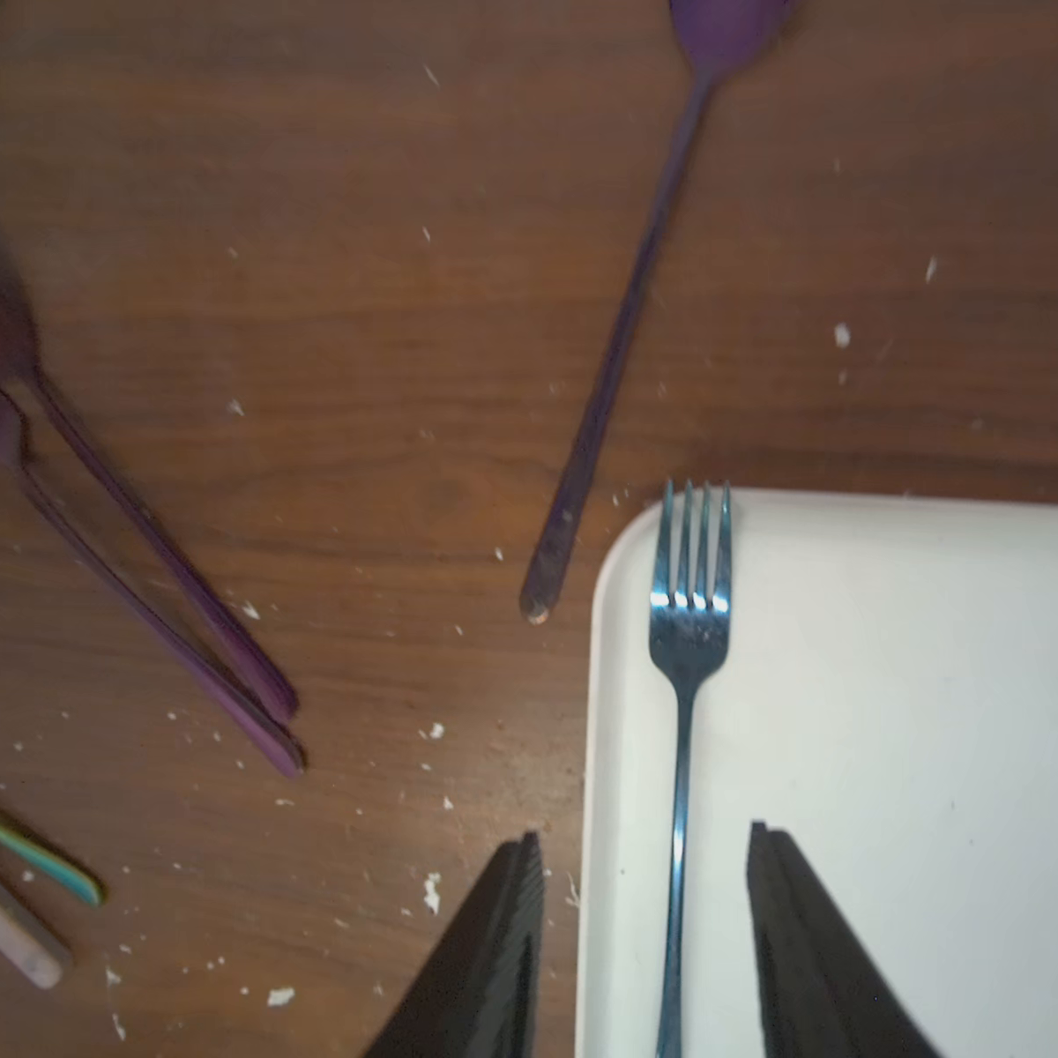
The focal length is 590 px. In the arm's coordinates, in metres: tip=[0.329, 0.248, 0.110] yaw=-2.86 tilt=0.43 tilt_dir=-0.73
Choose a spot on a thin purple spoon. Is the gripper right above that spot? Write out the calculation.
Thin purple spoon: at (629, 315)
Where the gripper would land: (681, 686)
Gap right in the picture ≈ -0.017 m
Gap up in the picture ≈ 0.102 m
Picture right, in the arm's axes = (cos(yaw), sin(yaw)) = (cos(-2.86), sin(-2.86)) = (-0.961, -0.278)
Picture up, in the arm's axes = (-sin(yaw), cos(yaw)) = (0.278, -0.961)
Move = gap right * picture right + gap up * picture up = -0.017 * (-0.961, -0.278) + 0.102 * (0.278, -0.961) = (0.045, -0.093) m
New position = tip + move = (0.329, 0.248) + (0.045, -0.093) = (0.374, 0.155) m
Length of the move = sqrt(0.045^2 + (-0.093)^2) = 0.103 m
Lined up (within 0.02 m)? 0.103 >= 0.02, so no
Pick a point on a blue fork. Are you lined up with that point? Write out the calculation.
Blue fork: at (688, 641)
Where the gripper would land: (681, 686)
Gap right in the picture ≈ 0.002 m
Gap up in the picture ≈ 0.014 m
Picture right, in the arm's axes = (cos(yaw), sin(yaw)) = (cos(-2.86), sin(-2.86)) = (-0.961, -0.278)
Picture up, in the arm's axes = (-sin(yaw), cos(yaw)) = (0.278, -0.961)
Move = gap right * picture right + gap up * picture up = 0.002 * (-0.961, -0.278) + 0.014 * (0.278, -0.961) = (0.002, -0.014) m
New position = tip + move = (0.329, 0.248) + (0.002, -0.014) = (0.331, 0.234) m
Length of the move = sqrt(0.002^2 + (-0.014)^2) = 0.014 m
Lined up (within 0.02 m)? 0.014 < 0.02, so yes
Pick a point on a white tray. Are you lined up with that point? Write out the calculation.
White tray: at (1035, 734)
Where the gripper would land: (681, 686)
Gap right in the picture ≈ 0.096 m
Gap up in the picture ≈ -0.007 m
Picture right, in the arm's axes = (cos(yaw), sin(yaw)) = (cos(-2.86), sin(-2.86)) = (-0.961, -0.278)
Picture up, in the arm's axes = (-sin(yaw), cos(yaw)) = (0.278, -0.961)
Move = gap right * picture right + gap up * picture up = 0.096 * (-0.961, -0.278) + (-0.007) * (0.278, -0.961) = (-0.094, -0.020) m
New position = tip + move = (0.329, 0.248) + (-0.094, -0.020) = (0.235, 0.228) m
Length of the move = sqrt((-0.094)^2 + (-0.020)^2) = 0.096 m
Lined up (within 0.02 m)? 0.096 >= 0.02, so no
